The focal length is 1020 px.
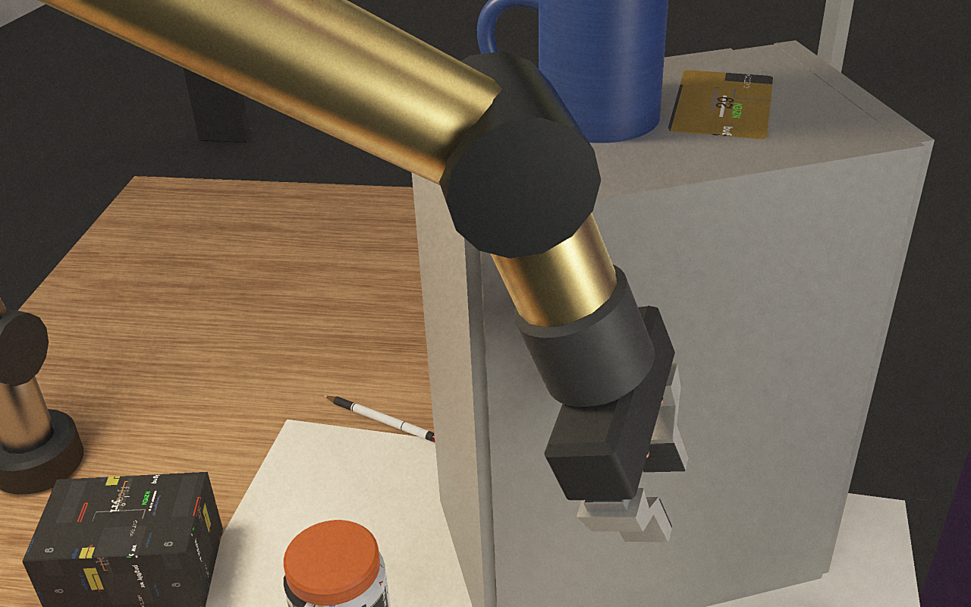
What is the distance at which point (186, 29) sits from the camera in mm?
314

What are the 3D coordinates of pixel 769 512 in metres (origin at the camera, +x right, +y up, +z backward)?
(0.193, -0.142, -0.692)

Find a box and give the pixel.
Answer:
(126, 542)

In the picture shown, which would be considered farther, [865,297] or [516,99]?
[865,297]

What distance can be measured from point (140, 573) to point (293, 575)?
146 mm

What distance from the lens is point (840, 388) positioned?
63.9 centimetres

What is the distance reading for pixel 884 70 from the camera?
3.254 m

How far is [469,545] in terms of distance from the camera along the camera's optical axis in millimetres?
695

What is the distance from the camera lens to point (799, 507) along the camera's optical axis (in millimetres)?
697

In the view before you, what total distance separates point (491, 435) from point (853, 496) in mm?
379

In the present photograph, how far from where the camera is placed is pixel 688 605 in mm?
729

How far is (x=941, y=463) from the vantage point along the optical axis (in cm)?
184.0

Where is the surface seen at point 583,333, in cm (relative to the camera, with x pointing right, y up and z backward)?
(4.0, -1.2, -41.0)

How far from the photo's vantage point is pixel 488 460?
23.66 inches

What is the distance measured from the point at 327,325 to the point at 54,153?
2.285 meters

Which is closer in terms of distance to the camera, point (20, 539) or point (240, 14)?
point (240, 14)

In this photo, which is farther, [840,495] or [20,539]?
[20,539]

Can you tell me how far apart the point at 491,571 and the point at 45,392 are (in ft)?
1.711

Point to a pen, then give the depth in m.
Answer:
(382, 418), 0.902 m
